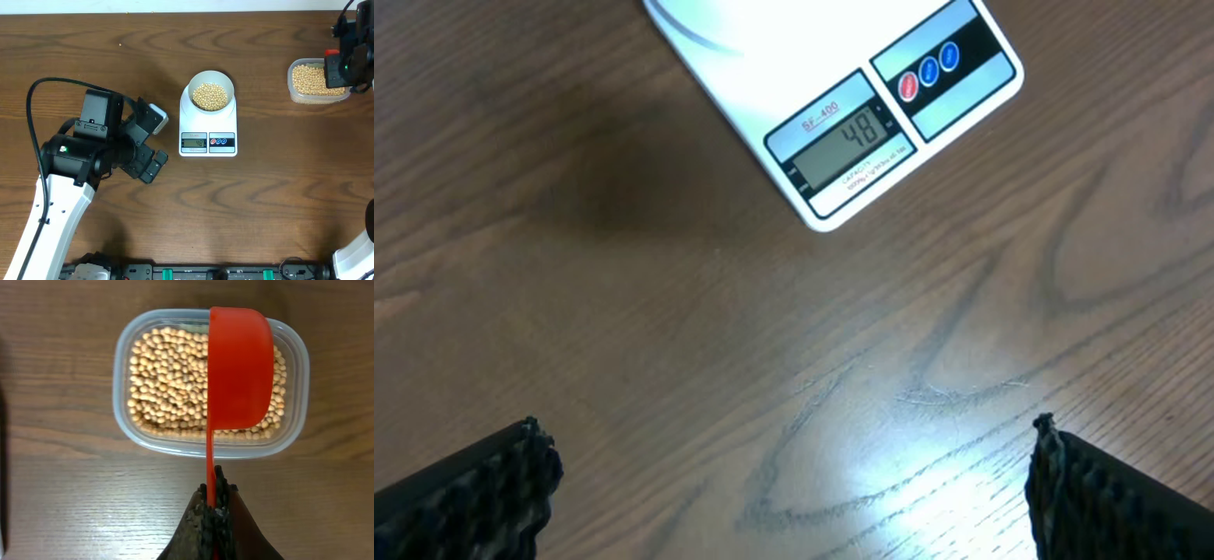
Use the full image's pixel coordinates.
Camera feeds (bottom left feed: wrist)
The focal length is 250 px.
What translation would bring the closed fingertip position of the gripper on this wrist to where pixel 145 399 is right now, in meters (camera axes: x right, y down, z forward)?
(-0.043, -0.052, 0.126)

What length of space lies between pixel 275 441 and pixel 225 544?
16.6 cm

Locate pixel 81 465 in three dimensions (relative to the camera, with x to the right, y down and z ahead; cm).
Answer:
(-11.4, 5.0, 28.5)

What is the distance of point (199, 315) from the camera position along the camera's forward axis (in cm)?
20.9

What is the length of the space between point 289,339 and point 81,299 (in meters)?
0.219

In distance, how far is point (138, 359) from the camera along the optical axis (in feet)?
0.708

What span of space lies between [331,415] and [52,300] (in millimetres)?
329

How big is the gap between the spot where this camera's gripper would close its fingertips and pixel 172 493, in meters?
0.197

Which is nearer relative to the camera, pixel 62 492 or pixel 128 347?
pixel 128 347

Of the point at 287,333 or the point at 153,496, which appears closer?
the point at 287,333

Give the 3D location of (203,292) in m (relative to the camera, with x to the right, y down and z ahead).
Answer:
(0.018, -0.138, 0.272)

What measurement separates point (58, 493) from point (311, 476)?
28.3 cm

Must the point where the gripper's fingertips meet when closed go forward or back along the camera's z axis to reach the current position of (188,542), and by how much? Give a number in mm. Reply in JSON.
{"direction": "back", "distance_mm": 31}

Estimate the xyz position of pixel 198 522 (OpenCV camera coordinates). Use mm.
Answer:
(3, 30, 74)

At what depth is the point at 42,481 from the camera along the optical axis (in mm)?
287

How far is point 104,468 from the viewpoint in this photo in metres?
0.285

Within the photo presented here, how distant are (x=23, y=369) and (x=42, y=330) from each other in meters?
0.047

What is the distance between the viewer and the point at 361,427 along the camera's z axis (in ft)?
0.906

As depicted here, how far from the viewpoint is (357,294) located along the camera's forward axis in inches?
10.56

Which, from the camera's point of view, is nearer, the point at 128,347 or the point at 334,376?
the point at 128,347

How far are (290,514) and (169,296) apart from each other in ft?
0.920

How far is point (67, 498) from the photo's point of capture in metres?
0.287

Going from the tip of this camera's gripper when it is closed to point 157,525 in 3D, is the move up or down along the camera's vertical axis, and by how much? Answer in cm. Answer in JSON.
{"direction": "down", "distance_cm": 8.4}

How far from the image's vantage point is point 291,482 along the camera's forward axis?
0.923ft

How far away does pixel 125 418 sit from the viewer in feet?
0.694
